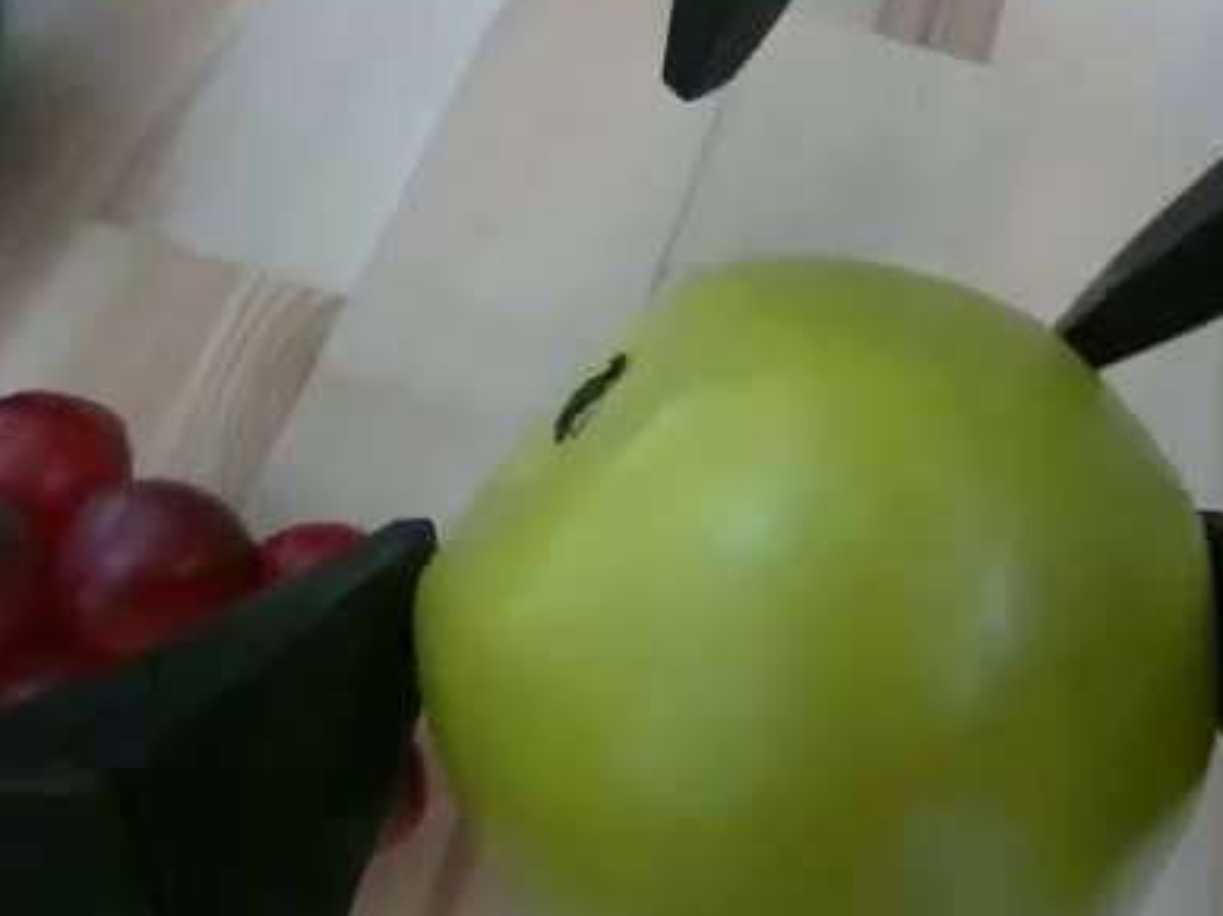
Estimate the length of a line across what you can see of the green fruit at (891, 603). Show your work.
Real span ≈ 6.8 cm
Edge pixels: (421, 603), (1208, 603)
Apparent span = 1208 − 421 = 787 px
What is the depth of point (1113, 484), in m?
0.085
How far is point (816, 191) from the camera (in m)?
0.173
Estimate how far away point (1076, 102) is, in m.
0.186
